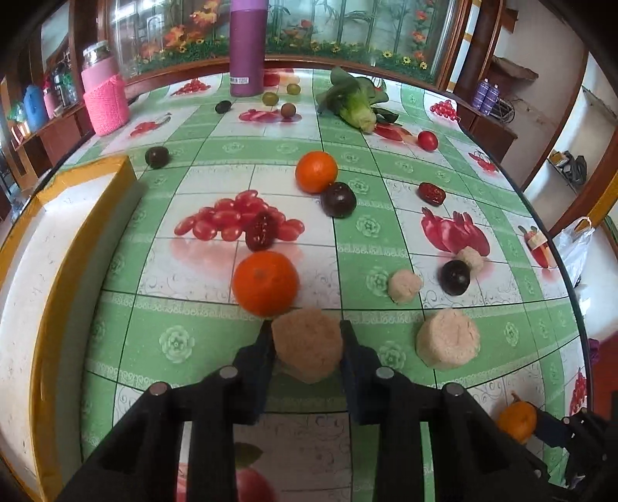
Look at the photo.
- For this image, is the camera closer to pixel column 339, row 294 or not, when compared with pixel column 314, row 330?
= No.
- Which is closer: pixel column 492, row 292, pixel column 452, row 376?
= pixel column 452, row 376
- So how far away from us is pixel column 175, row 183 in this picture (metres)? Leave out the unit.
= 0.186
